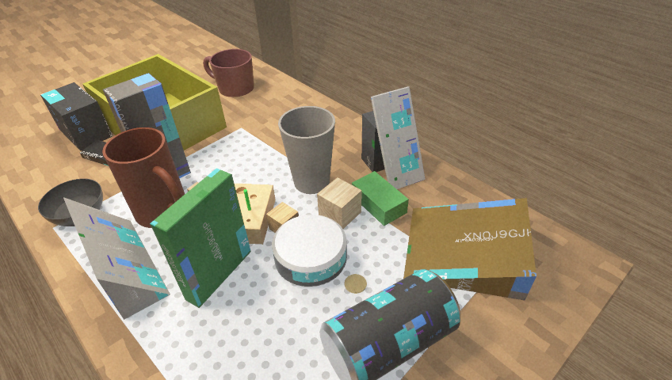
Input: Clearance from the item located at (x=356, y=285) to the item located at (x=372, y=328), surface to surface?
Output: 3.9 cm.
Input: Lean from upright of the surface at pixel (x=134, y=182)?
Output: 0°.
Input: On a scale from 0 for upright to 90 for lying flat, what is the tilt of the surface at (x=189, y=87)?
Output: 0°.
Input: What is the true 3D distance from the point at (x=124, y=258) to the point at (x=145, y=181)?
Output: 9.0 cm.
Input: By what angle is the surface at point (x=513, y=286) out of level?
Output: 90°.
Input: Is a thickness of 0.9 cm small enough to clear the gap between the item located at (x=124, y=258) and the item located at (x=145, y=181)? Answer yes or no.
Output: No.
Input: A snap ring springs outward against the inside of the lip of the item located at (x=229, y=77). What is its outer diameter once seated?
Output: 6.8 cm.
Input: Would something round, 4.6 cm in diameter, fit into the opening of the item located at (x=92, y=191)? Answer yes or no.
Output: Yes.
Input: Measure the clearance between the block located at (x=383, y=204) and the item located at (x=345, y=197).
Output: 0.8 cm.
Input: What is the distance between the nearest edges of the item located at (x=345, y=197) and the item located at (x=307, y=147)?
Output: 2.2 cm.
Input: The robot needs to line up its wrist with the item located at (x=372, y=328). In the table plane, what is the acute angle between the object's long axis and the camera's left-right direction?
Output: 31°.
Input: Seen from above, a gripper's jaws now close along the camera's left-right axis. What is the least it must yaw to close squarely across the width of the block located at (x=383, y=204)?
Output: 34°.
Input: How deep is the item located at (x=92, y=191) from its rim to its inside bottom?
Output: 2.2 cm.
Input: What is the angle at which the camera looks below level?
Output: 43°.
